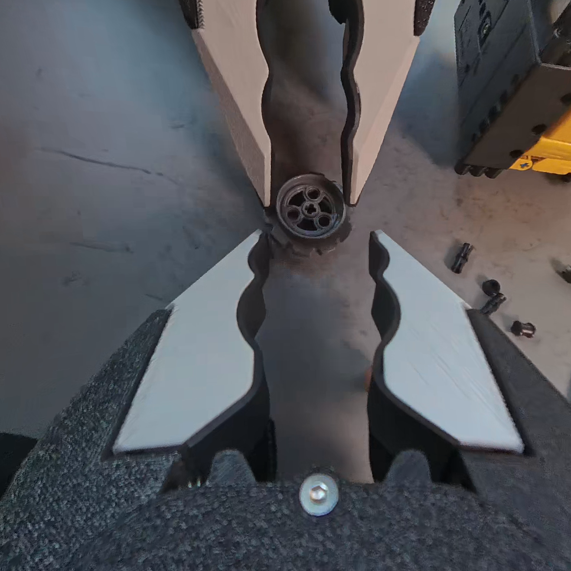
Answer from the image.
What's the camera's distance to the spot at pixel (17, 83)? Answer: 16 centimetres from the camera.
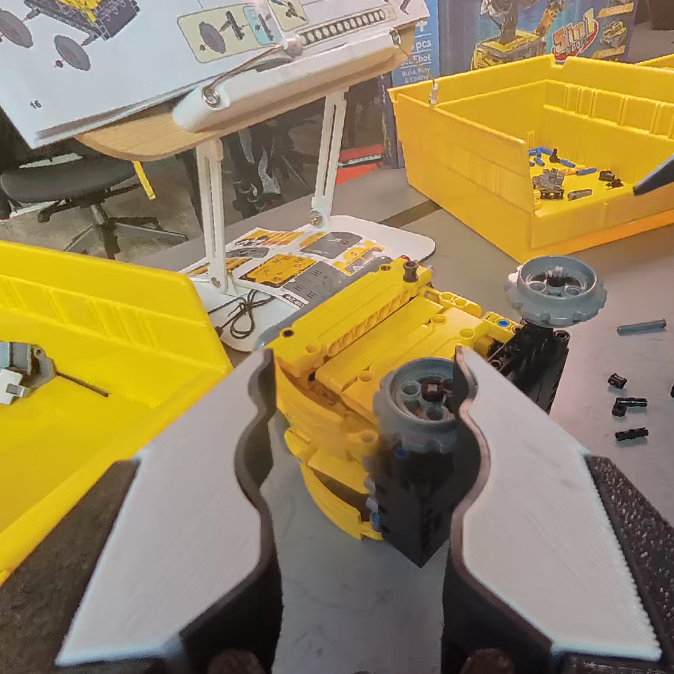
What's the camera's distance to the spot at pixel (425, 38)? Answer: 62 centimetres from the camera.
